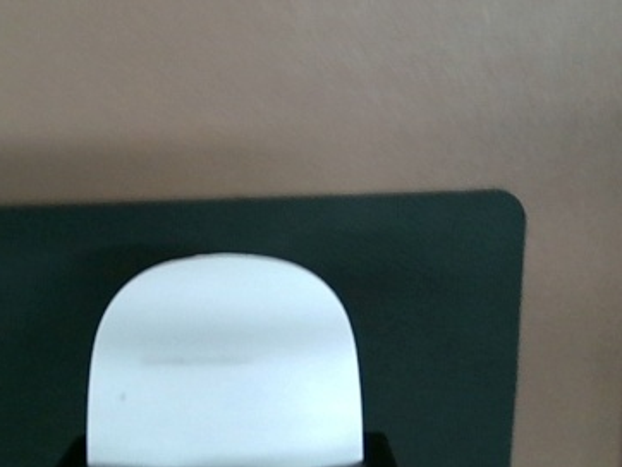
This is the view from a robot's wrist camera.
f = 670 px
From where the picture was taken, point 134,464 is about fourteen centimetres away.
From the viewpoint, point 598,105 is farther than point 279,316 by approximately six centimetres.
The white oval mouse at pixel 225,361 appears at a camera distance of fourteen centimetres.
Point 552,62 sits twenty centimetres from the camera.
